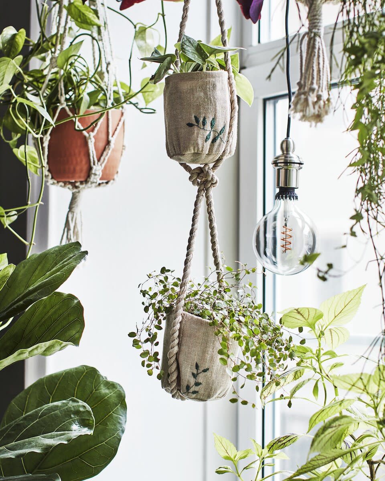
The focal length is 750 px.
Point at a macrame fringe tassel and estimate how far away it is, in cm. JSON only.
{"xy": [73, 221], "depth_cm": 135.7}
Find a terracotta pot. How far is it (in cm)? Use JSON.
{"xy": [77, 148], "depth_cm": 126.5}
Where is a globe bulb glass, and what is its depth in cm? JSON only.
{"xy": [284, 237], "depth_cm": 108.3}
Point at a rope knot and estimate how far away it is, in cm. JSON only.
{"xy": [203, 176], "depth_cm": 108.1}
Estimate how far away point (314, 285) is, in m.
1.61
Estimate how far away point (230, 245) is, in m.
1.70
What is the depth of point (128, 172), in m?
1.53
